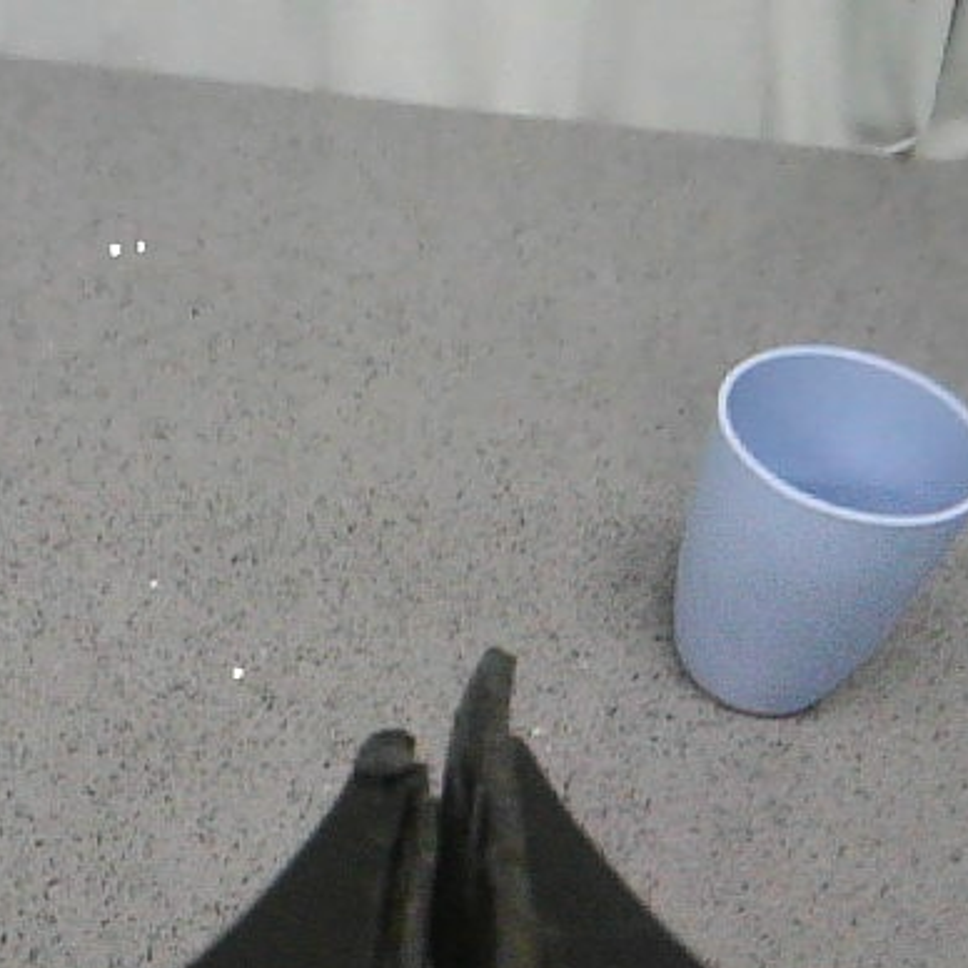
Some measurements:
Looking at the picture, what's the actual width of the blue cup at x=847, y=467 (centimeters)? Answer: 7.1 centimeters
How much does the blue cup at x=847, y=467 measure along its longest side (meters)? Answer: 0.117 meters
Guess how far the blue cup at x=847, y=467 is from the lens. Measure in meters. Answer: 0.399 meters
